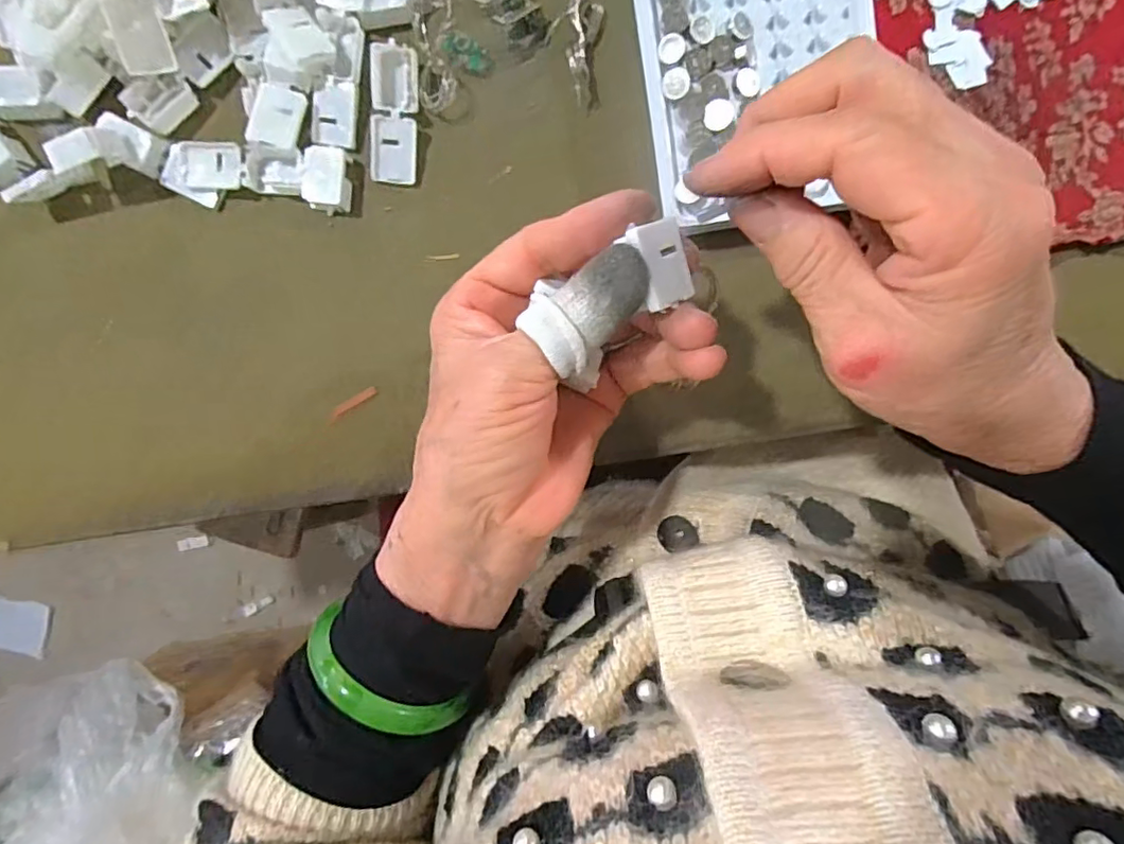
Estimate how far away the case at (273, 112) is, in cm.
26.4
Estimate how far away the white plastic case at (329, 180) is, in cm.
26.9
